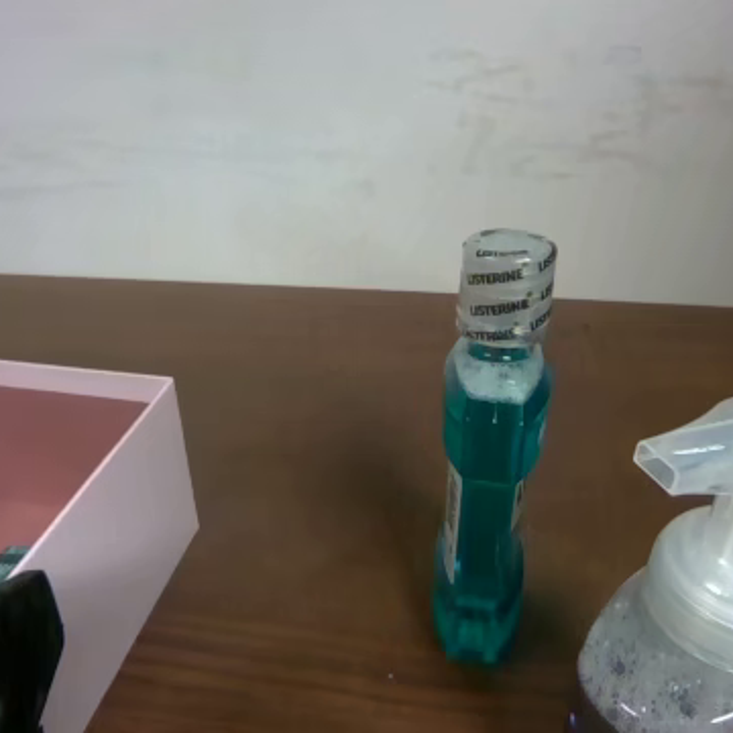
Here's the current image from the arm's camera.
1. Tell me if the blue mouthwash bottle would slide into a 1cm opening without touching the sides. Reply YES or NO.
NO.
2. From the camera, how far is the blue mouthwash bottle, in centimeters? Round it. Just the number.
22
